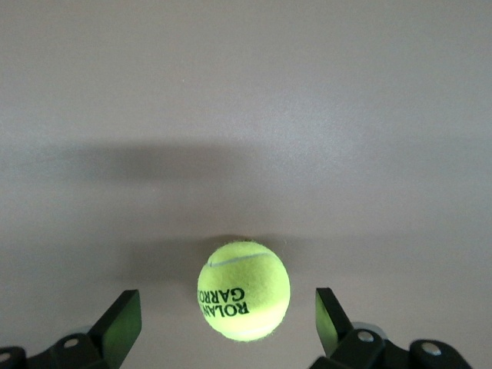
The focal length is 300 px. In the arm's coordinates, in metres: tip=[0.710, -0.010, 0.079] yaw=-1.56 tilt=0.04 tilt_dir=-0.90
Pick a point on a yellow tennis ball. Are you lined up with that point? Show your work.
Yellow tennis ball: at (243, 280)
Where the gripper would land: (229, 271)
Error right in the image ≈ 0.009 m
Error up in the image ≈ -0.004 m
Image right, in the arm's axes = (cos(yaw), sin(yaw)) = (cos(-1.56), sin(-1.56)) = (0.011, -1.000)
Image up, in the arm's axes = (-sin(yaw), cos(yaw)) = (1.000, 0.011)
Move = error right × image right + error up × image up = 0.009 × (0.011, -1.000) + (-0.004) × (1.000, 0.011) = (-0.004, -0.009) m
Target = tip + move = (0.710, -0.010) + (-0.004, -0.009) = (0.706, -0.019) m
Distance to move = √((-0.004)² + (-0.009)²) = 0.010 m
Lined up (within 0.02 m)? 0.010 < 0.02, so yes
